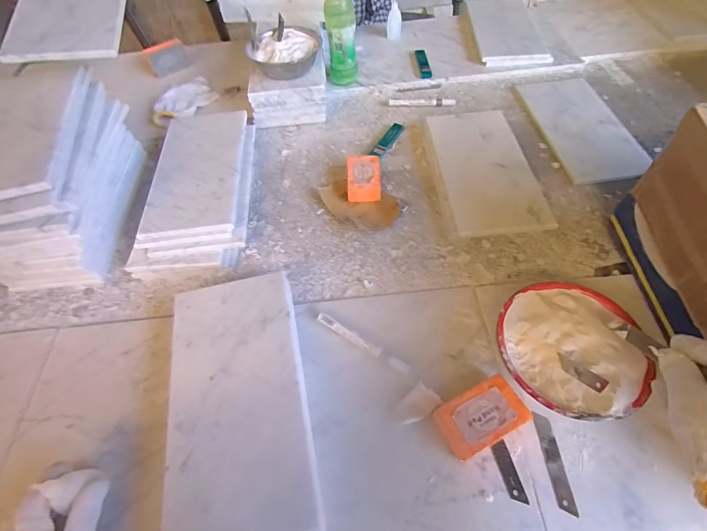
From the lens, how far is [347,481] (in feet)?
1.39

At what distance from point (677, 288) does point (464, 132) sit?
16.95 inches

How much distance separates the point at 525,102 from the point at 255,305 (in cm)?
71.1

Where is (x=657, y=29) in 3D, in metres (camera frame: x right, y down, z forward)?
(0.763, -0.594, 0.943)

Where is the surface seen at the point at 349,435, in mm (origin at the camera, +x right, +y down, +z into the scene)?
(-5, 203, 447)

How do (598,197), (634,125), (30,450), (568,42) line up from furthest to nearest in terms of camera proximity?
1. (568,42)
2. (634,125)
3. (598,197)
4. (30,450)

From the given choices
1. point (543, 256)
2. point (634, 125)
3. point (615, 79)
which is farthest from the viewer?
point (615, 79)

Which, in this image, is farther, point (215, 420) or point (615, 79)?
point (615, 79)

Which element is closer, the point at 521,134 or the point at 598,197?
the point at 598,197

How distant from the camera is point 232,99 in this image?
87.2 cm

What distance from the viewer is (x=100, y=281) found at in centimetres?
61.4

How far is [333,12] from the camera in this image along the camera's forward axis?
2.469ft

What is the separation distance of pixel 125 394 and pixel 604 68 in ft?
3.76

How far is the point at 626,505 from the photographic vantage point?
390 millimetres

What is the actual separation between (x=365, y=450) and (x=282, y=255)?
320mm

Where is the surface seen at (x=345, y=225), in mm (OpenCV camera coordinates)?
(-14, -68, 644)

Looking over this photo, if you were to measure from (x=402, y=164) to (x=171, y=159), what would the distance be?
42.8cm

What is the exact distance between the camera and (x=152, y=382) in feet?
1.63

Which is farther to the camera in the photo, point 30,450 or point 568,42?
point 568,42

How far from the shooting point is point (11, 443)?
46.1 cm

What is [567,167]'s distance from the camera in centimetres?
68.4

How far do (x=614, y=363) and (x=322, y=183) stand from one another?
517mm

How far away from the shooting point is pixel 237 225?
60.4 cm
